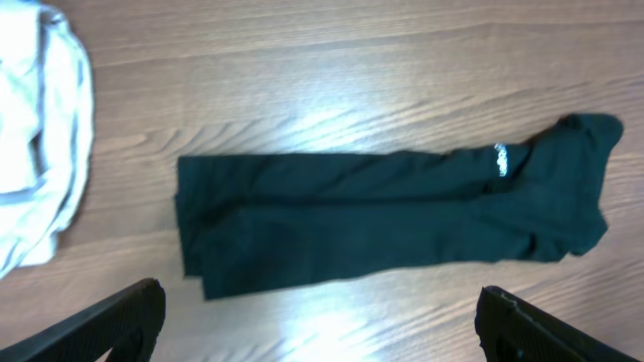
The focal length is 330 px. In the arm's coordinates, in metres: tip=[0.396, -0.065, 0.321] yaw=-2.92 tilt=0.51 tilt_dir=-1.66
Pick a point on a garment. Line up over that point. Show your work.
Garment: pixel (294, 219)
Where the gripper would land: (279, 216)
Error right in the image ≈ 0.018 m
Error up in the image ≈ -0.004 m
Image right, in the arm's axes = (cos(yaw), sin(yaw)) = (cos(-2.92), sin(-2.92)) = (-0.976, -0.220)
Image up, in the arm's axes = (-sin(yaw), cos(yaw)) = (0.220, -0.976)
Move = error right * image right + error up * image up = 0.018 * (-0.976, -0.220) + (-0.004) * (0.220, -0.976) = (-0.018, 0.000) m
Goal = tip + move = (0.396, -0.065) + (-0.018, 0.000) = (0.378, -0.065) m
Length of the move = sqrt((-0.018)^2 + 0.000^2) = 0.018 m
Lined up already (within 0.02 m)? 0.018 < 0.02, so yes
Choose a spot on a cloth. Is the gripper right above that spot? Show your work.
Cloth: pixel (45, 79)
Where the gripper would land: (279, 216)
Error right in the image ≈ -0.254 m
Error up in the image ≈ 0.147 m
Image right, in the arm's axes = (cos(yaw), sin(yaw)) = (cos(-2.92), sin(-2.92)) = (-0.976, -0.220)
Image up, in the arm's axes = (-sin(yaw), cos(yaw)) = (0.220, -0.976)
Move = error right * image right + error up * image up = -0.254 * (-0.976, -0.220) + 0.147 * (0.220, -0.976) = (0.280, -0.088) m
Goal = tip + move = (0.396, -0.065) + (0.280, -0.088) = (0.676, -0.153) m
Length of the move = sqrt(0.280^2 + (-0.088)^2) = 0.294 m
Lined up (within 0.02 m)? 0.294 >= 0.02, so no
